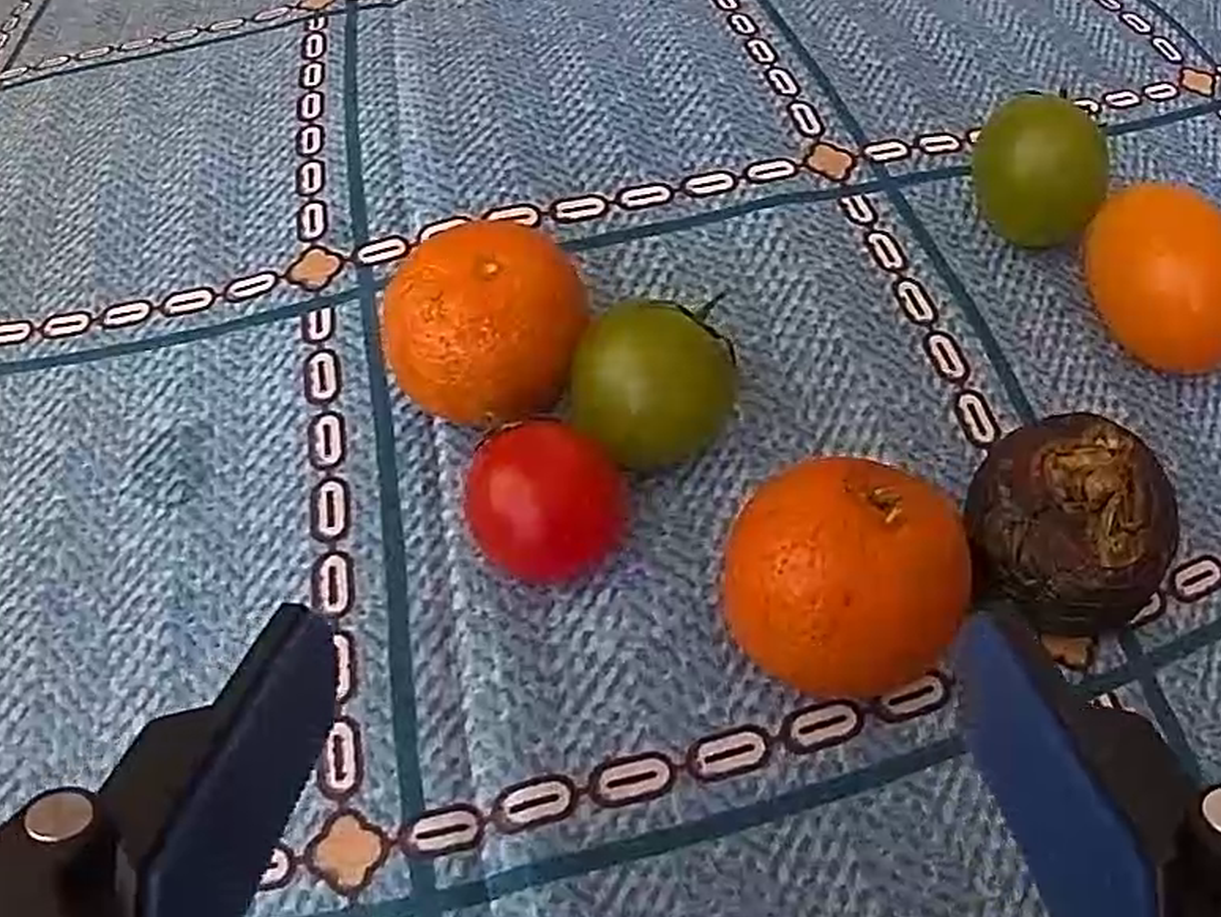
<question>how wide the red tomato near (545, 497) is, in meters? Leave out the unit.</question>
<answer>0.028</answer>
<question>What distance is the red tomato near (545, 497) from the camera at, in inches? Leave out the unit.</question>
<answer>6.1</answer>
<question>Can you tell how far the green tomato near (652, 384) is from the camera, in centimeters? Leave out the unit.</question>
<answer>16.6</answer>
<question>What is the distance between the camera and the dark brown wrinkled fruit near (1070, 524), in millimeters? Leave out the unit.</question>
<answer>147</answer>
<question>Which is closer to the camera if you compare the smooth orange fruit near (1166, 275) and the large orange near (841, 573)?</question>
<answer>large orange</answer>
